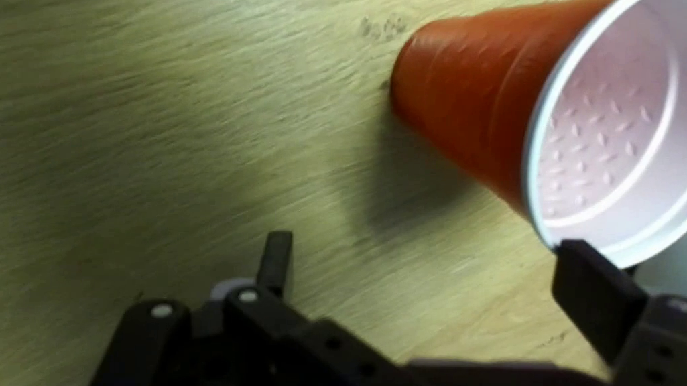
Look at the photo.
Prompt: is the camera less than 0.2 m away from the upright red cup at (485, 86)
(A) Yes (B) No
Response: A

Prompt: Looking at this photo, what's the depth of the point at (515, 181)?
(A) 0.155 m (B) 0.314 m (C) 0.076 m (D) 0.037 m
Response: A

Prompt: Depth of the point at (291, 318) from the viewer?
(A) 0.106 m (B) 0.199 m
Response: A

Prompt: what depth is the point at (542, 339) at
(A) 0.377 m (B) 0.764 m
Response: A

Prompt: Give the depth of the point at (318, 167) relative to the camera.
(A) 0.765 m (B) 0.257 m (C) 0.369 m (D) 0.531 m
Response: B

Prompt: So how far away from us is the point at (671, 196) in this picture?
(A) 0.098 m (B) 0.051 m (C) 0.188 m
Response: C

